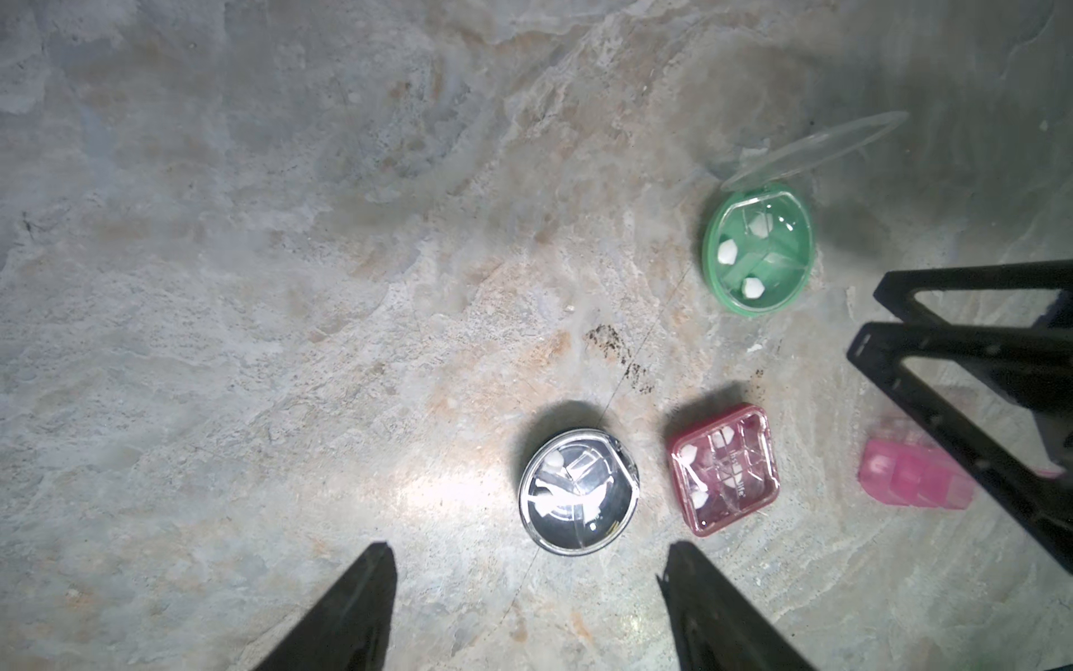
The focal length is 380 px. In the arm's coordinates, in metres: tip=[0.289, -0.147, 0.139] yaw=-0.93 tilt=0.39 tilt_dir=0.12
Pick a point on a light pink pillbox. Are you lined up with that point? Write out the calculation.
Light pink pillbox: at (912, 479)
Where the gripper would land: (485, 401)
Error right in the picture ~ 0.305 m
Error up in the picture ~ -0.066 m
Picture right, in the arm's axes = (cos(yaw), sin(yaw)) = (cos(-0.93), sin(-0.93)) = (0.598, -0.802)
Picture up, in the arm's axes = (-sin(yaw), cos(yaw)) = (0.802, 0.598)
Move = error right * picture right + error up * picture up = 0.305 * (0.598, -0.802) + (-0.066) * (0.802, 0.598) = (0.129, -0.284) m
New position = tip + move = (0.289, -0.147) + (0.129, -0.284) = (0.418, -0.431) m
Length of the move = sqrt(0.129**2 + (-0.284)**2) = 0.312 m
Lined up (within 0.02 m)? 0.312 >= 0.02, so no
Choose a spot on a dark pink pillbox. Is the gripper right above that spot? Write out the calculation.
Dark pink pillbox: at (725, 471)
Where the gripper would land: (485, 401)
Error right in the picture ~ 0.153 m
Error up in the picture ~ -0.048 m
Picture right, in the arm's axes = (cos(yaw), sin(yaw)) = (cos(-0.93), sin(-0.93)) = (0.598, -0.802)
Picture up, in the arm's axes = (-sin(yaw), cos(yaw)) = (0.802, 0.598)
Move = error right * picture right + error up * picture up = 0.153 * (0.598, -0.802) + (-0.048) * (0.802, 0.598) = (0.053, -0.151) m
New position = tip + move = (0.289, -0.147) + (0.053, -0.151) = (0.342, -0.298) m
Length of the move = sqrt(0.053**2 + (-0.151)**2) = 0.160 m
Lined up (within 0.02 m)? 0.160 >= 0.02, so no
